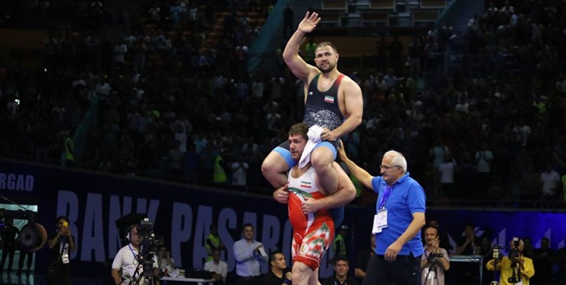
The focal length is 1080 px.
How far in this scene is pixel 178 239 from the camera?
20.3 m

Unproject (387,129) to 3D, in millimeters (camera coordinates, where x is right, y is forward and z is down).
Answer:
(2136, 21984, -263)

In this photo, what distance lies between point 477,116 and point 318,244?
44.0ft

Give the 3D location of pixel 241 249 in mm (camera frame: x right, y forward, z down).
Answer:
(-665, 17172, 1705)

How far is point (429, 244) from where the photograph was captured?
1420cm

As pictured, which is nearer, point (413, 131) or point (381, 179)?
point (381, 179)

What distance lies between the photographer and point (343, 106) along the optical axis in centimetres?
959

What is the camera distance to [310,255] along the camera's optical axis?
30.8 ft

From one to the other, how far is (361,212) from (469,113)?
3.64 metres

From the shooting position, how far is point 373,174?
20625 mm

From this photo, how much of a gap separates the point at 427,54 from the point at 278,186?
15.7 m

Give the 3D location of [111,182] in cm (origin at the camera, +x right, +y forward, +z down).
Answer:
(-316, 1988, 73)

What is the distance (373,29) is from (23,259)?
13.0 m

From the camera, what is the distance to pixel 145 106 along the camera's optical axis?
2297 cm

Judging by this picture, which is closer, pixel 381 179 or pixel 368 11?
pixel 381 179

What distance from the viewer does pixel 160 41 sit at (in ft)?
87.3

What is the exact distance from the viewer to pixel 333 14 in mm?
29766

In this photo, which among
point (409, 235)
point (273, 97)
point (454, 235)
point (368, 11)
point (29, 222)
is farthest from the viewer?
point (368, 11)

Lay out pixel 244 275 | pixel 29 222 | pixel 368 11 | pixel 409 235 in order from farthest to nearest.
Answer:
1. pixel 368 11
2. pixel 244 275
3. pixel 29 222
4. pixel 409 235

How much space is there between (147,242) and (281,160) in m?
1.97

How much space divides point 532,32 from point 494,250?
12.0 meters

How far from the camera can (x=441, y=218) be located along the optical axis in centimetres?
2019

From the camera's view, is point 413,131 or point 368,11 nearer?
point 413,131
